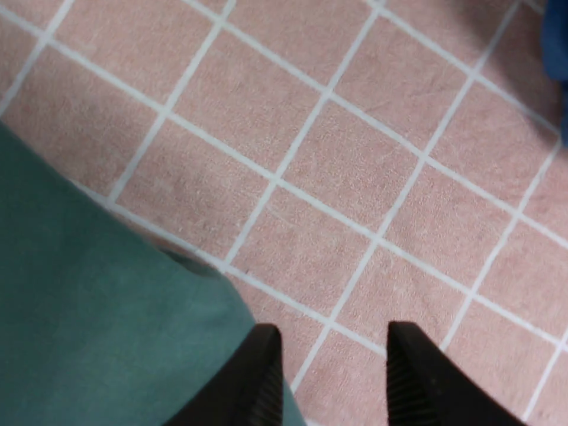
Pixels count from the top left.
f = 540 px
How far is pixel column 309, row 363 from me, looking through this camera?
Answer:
Around 21.7 centimeters.
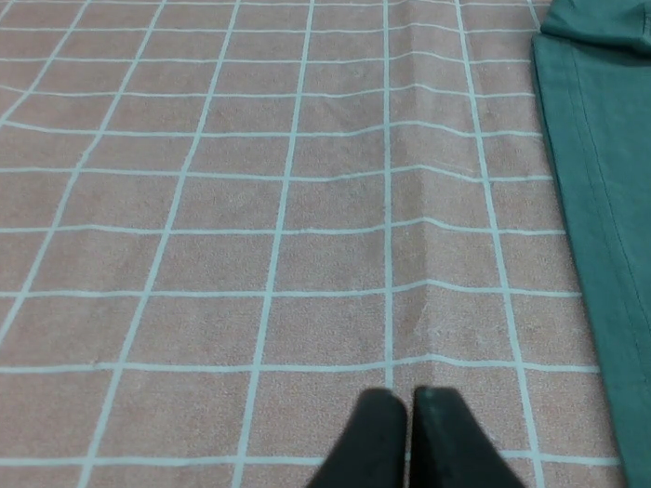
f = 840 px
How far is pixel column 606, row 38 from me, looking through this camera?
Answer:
Around 46.9 centimeters.
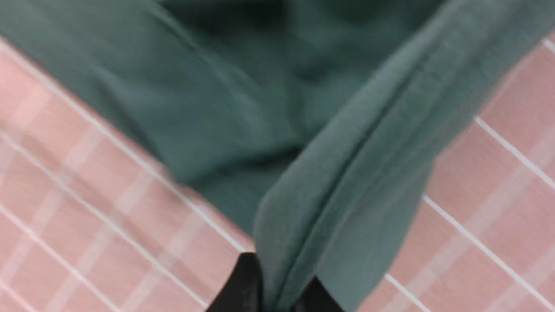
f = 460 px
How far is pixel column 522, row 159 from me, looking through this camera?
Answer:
Around 24.1 centimeters.
